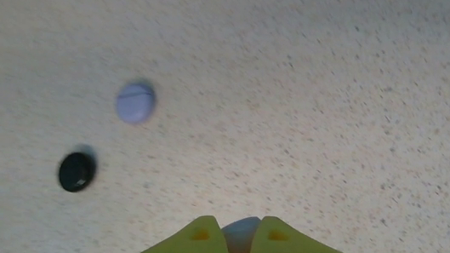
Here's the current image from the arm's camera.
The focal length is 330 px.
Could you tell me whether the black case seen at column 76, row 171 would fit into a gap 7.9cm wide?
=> yes
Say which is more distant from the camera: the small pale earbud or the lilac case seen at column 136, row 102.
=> lilac case
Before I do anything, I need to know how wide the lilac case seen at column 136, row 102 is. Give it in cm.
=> 4.9
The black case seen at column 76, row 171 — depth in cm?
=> 39.7
